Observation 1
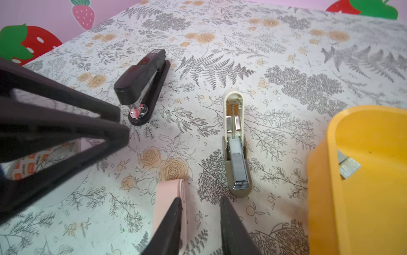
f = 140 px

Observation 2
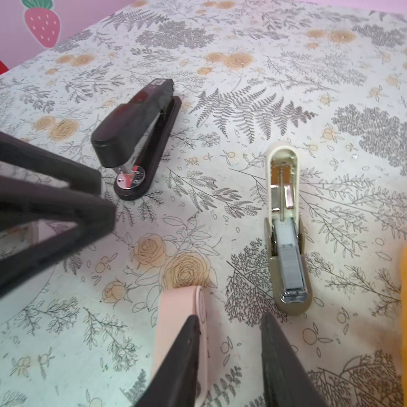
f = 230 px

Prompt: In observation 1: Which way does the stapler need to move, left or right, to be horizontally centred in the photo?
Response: Right.

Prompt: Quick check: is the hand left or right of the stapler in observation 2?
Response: Right.

